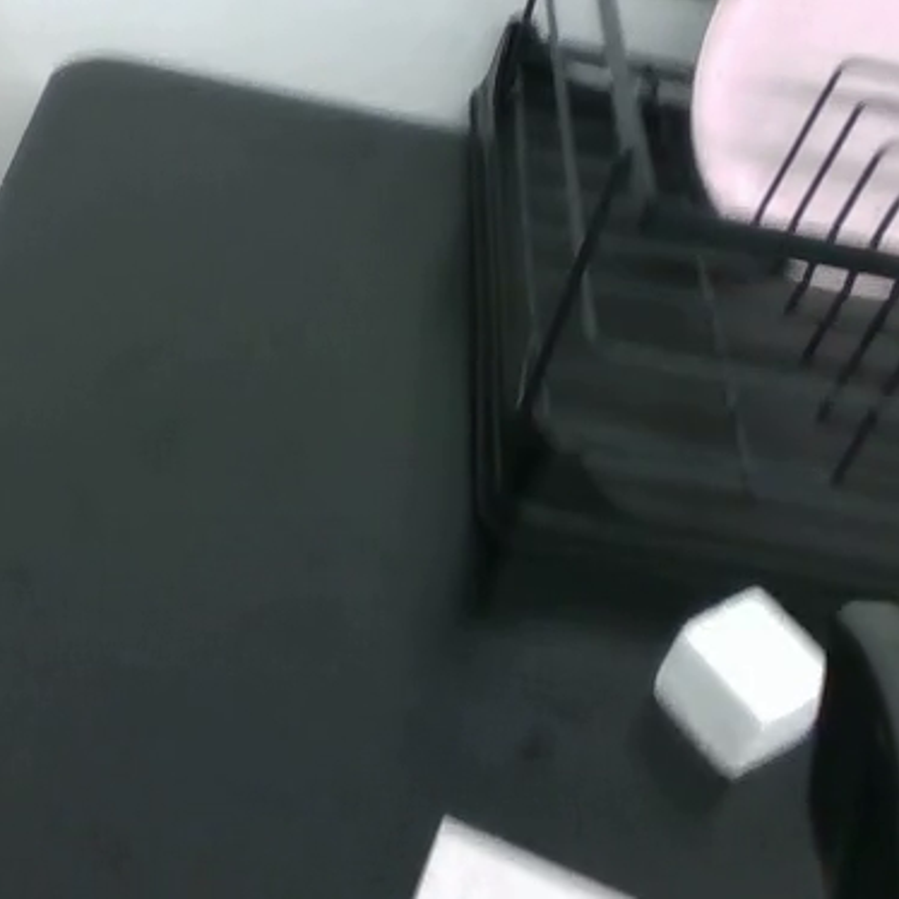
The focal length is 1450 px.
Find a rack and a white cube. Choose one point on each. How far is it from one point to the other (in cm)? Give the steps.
Rack: pixel (698, 393), depth ≈ 55.0 cm
White cube: pixel (741, 676), depth ≈ 42.3 cm
Gap across the image ≈ 8.0 cm
Depth gap = 55.0 − 42.3 = 12.7 cm
Straight-line distance = √(gap across the image² + depth gap²) = √(8.0² + 12.7²) = 15.0 cm
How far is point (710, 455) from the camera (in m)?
0.521
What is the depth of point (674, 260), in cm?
62.2
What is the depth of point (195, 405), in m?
0.513
